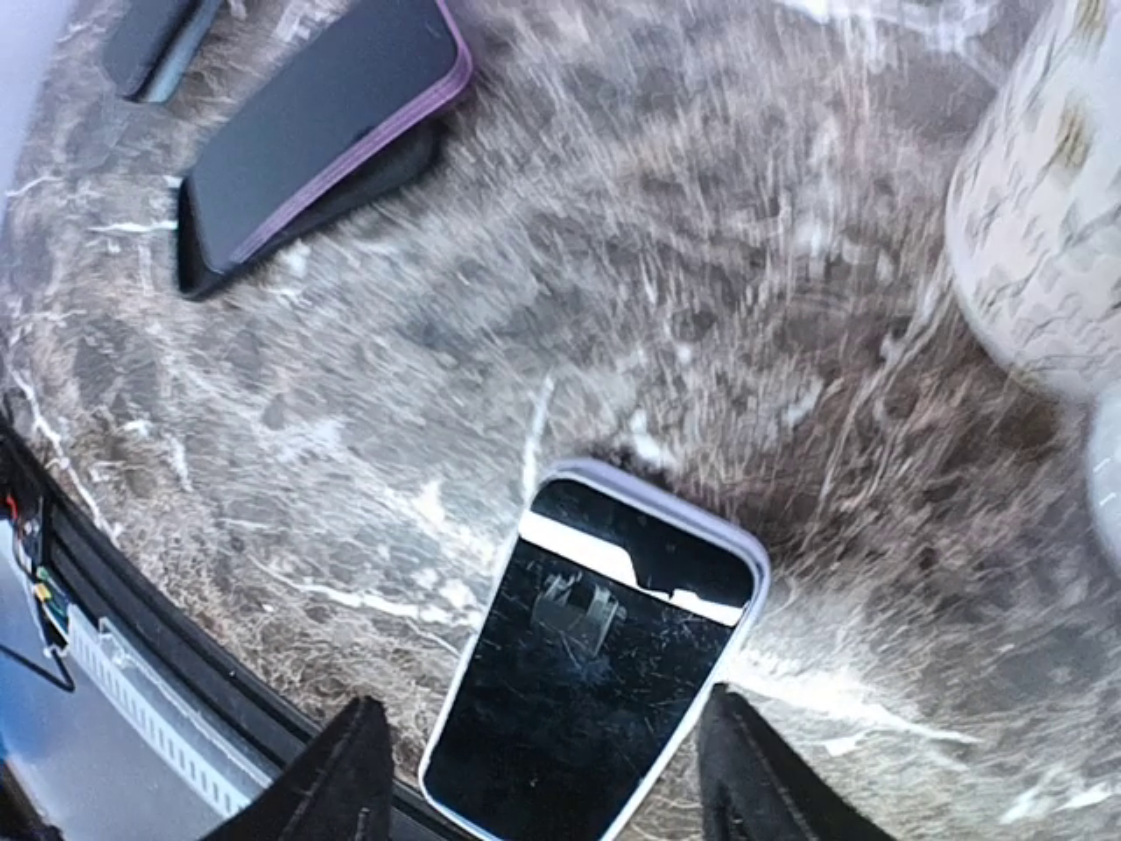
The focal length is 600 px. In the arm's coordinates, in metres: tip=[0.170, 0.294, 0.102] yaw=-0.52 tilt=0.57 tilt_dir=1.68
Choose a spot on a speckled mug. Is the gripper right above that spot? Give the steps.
Speckled mug: pixel (1034, 205)
Going straight down, the gripper lands at: (640, 606)
Gap right in the picture ≈ 0.088 m
Gap up in the picture ≈ 0.091 m
Picture right, in the arm's axes = (cos(yaw), sin(yaw)) = (cos(-0.52), sin(-0.52)) = (0.868, -0.497)
Picture up, in the arm's axes = (-sin(yaw), cos(yaw)) = (0.497, 0.868)
Move = gap right × picture right + gap up × picture up = 0.088 × (0.868, -0.497) + 0.091 × (0.497, 0.868) = (0.122, 0.035) m
Goal = tip + move = (0.170, 0.294) + (0.122, 0.035) = (0.292, 0.329) m
Distance to move = √(0.122² + 0.035²) = 0.127 m
Lined up (within 0.02 m)? 0.127 ≥ 0.02, so no
